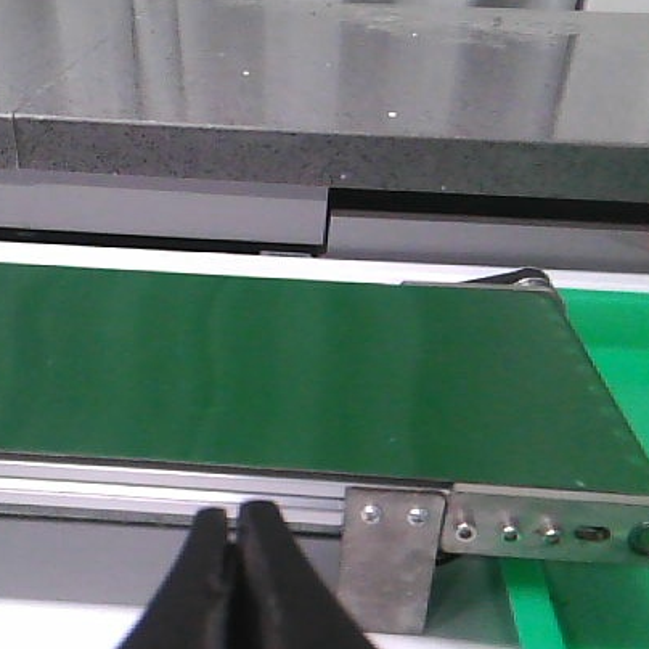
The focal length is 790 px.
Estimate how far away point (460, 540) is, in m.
0.272
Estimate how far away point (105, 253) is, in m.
0.587
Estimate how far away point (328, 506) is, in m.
0.277
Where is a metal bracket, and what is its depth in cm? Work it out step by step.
Location: (391, 524)
Endpoints: (342, 554), (434, 563)
Size in pixels = sqrt((434 - 342)^2 + (563 - 554)^2) = 92 px
Physical size: about 3.3 cm
Distance = focal length * physical size / size in pixels = 790 * 3.3 / 92 = 28.3 cm
